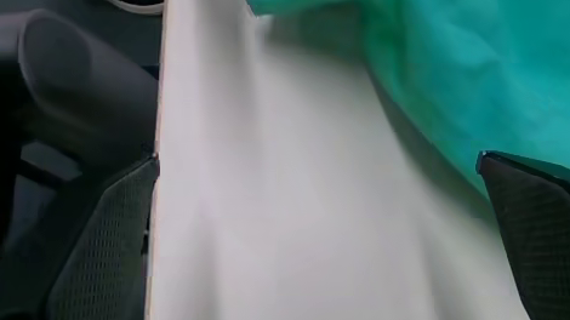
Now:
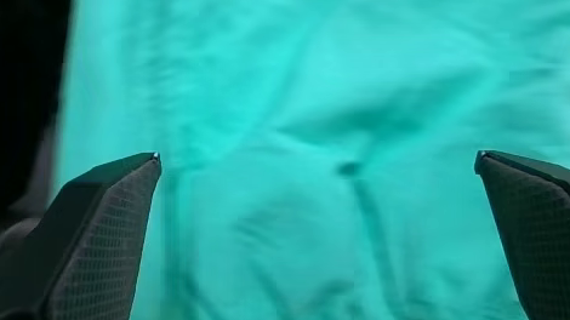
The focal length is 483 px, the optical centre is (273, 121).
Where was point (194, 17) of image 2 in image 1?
moved
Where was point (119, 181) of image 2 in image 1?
on the gripper
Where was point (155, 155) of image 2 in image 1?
on the gripper
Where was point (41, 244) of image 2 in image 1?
on the gripper
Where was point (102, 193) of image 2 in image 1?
on the gripper
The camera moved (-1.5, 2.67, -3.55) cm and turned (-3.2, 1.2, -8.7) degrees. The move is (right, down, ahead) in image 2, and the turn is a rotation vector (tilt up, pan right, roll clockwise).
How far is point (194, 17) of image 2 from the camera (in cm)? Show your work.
Same point in image 1: it moved, so can't triangulate
Depth ≈ 19.1 cm
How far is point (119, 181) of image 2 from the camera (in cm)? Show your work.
Same point in image 1: it moves with the camera, so can't triangulate
Depth ≈ 8.0 cm
